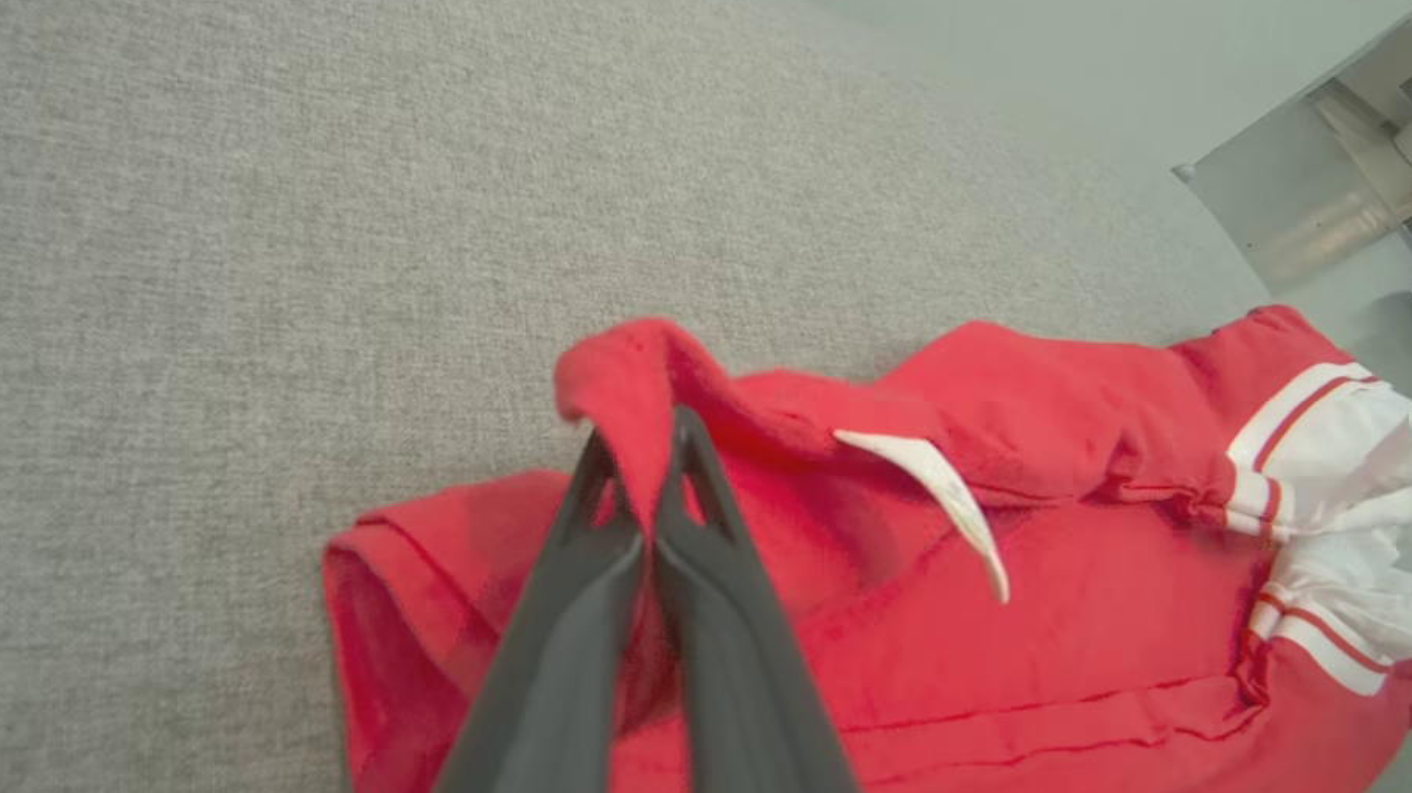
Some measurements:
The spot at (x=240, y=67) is 0.0 centimetres above the table.
